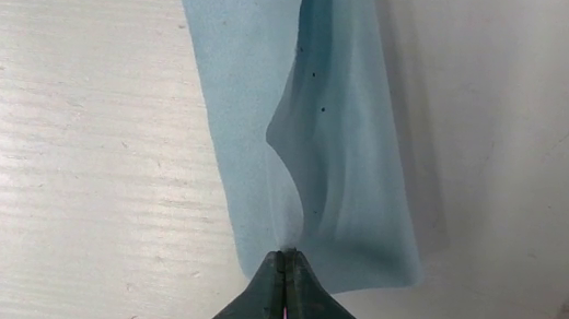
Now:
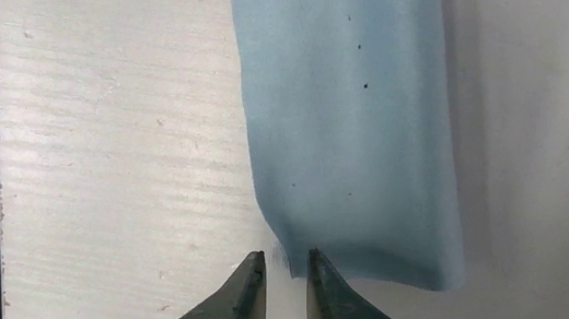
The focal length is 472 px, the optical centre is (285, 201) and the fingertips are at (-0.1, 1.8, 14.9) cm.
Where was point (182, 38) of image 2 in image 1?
[143, 68]
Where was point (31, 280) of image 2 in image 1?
[3, 297]
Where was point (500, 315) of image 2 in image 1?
[446, 308]
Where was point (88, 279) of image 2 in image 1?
[58, 294]
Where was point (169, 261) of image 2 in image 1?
[135, 273]
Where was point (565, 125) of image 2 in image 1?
[483, 137]
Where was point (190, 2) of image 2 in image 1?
[151, 36]
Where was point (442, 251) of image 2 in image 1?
[401, 250]
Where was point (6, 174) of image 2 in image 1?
out of view
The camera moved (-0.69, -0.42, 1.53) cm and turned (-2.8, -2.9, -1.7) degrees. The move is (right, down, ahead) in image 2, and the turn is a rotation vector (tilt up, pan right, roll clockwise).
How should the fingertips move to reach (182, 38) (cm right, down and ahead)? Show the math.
Match in image 1: (143, 68)
Lens distortion: small, but there's too little parallax to triangulate reliably
Depth ~ 15.0 cm
Right of the camera = (x - centre x) * depth / focal length = (182 - 285) * 15.0 / 472 = -3.3 cm
Down from the camera = (y - centre y) * depth / focal length = (38 - 201) * 15.0 / 472 = -5.2 cm
From the fingertips = (right, down, depth) - fingertips = (-3.3, -5.2, 15.0) - (-0.1, 1.8, 14.9) = (-3.2, -7.0, 0.1) cm
Would closing now pinch that exact spot? no
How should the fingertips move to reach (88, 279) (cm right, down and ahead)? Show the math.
Match in image 1: (58, 294)
Lens distortion: small, but there's too little parallax to triangulate reliably
Depth ~ 17.9 cm
Right of the camera = (x - centre x) * depth / focal length = (88 - 285) * 17.9 / 472 = -7.5 cm
Down from the camera = (y - centre y) * depth / focal length = (279 - 201) * 17.9 / 472 = 3.0 cm
From the fingertips = (right, down, depth) - fingertips = (-7.5, 3.0, 17.9) - (-0.1, 1.8, 14.9) = (-7.4, 1.2, 3.0) cm
Would closing now pinch that exact spot? no
